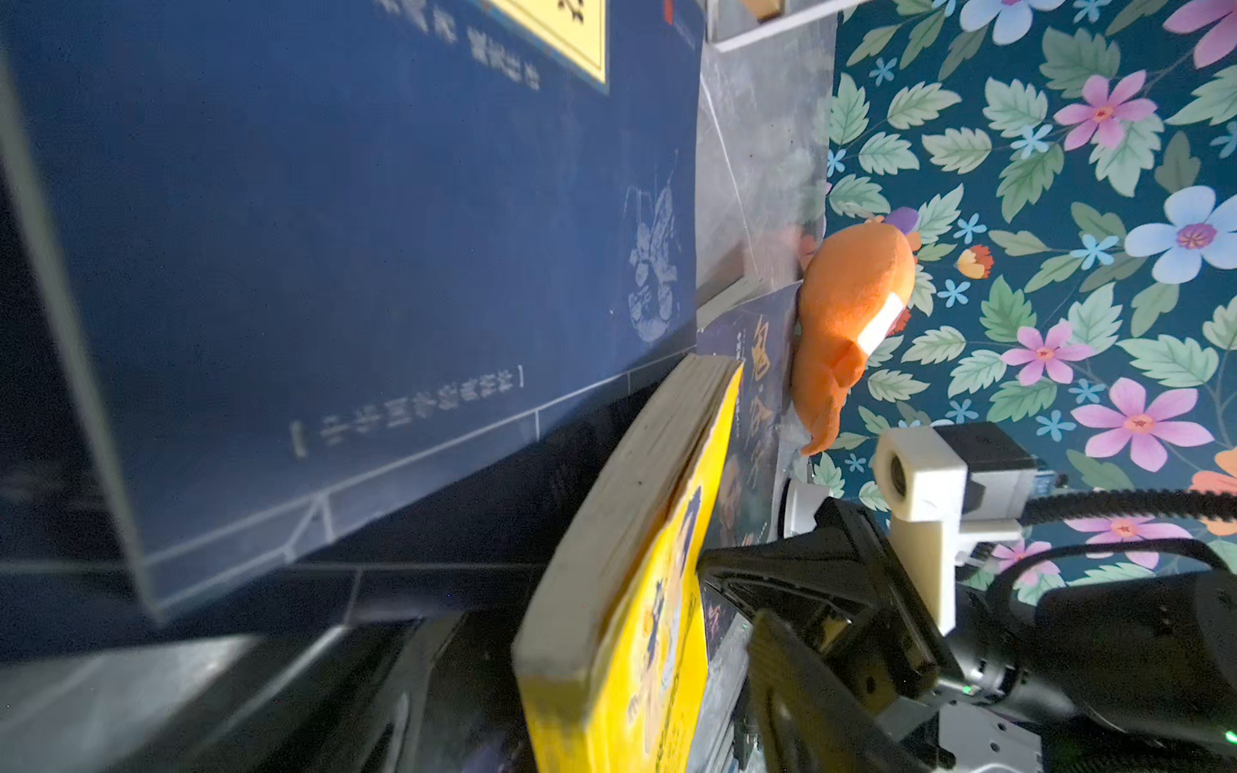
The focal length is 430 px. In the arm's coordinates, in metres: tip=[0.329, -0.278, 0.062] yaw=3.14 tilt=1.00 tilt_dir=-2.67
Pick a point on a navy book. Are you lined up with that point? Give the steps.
Navy book: pixel (354, 213)
Spot straight below the gripper: (589, 640)
Offset right in the image ≈ -0.039 m
Offset up in the image ≈ 0.078 m
Image right, in the arm's axes = (cos(yaw), sin(yaw)) = (cos(3.14), sin(3.14)) = (-1.000, 0.002)
Image up, in the arm's axes = (-sin(yaw), cos(yaw)) = (-0.002, -1.000)
Move = offset right × image right + offset up × image up = -0.039 × (-1.000, 0.002) + 0.078 × (-0.002, -1.000) = (0.039, -0.078) m
Target = tip + move = (0.329, -0.278) + (0.039, -0.078) = (0.368, -0.356) m
Length of the move = √(0.039² + (-0.078)²) = 0.087 m
Lined up (within 0.02 m)? 0.087 ≥ 0.02, so no
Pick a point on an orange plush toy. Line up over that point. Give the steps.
Orange plush toy: pixel (857, 288)
Spot straight below the gripper: (589, 640)
Offset right in the image ≈ 0.419 m
Offset up in the image ≈ 0.122 m
Image right, in the arm's axes = (cos(yaw), sin(yaw)) = (cos(3.14), sin(3.14)) = (-1.000, 0.002)
Image up, in the arm's axes = (-sin(yaw), cos(yaw)) = (-0.002, -1.000)
Move = offset right × image right + offset up × image up = 0.419 × (-1.000, 0.002) + 0.122 × (-0.002, -1.000) = (-0.419, -0.121) m
Target = tip + move = (0.329, -0.278) + (-0.419, -0.121) = (-0.090, -0.399) m
Length of the move = √((-0.419)² + (-0.121)²) = 0.436 m
Lined up before moving (within 0.02 m)? 0.436 ≥ 0.02, so no
